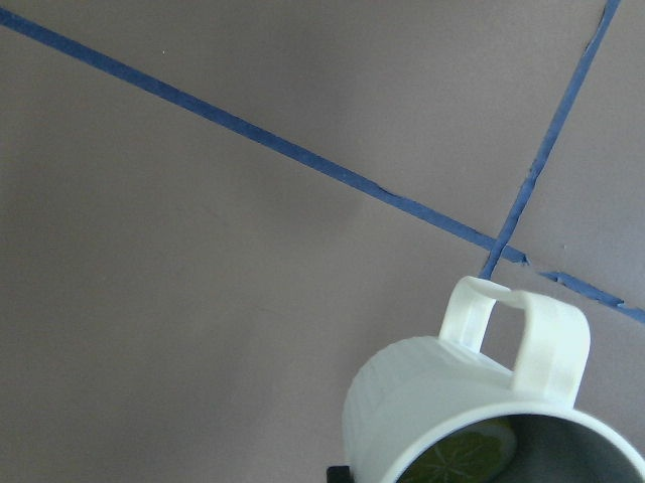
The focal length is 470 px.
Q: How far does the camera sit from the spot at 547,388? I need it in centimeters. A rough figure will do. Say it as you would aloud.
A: fifteen centimetres
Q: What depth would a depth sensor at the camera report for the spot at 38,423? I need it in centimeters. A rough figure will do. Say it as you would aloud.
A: thirty-three centimetres
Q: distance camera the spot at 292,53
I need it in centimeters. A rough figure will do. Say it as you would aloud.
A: thirty-two centimetres
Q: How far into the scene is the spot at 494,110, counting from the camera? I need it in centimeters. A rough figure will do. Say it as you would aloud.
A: thirty-five centimetres
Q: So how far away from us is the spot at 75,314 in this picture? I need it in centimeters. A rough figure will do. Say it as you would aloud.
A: thirty-three centimetres
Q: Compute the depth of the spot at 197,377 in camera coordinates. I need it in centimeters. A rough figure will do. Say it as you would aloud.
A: thirty-four centimetres
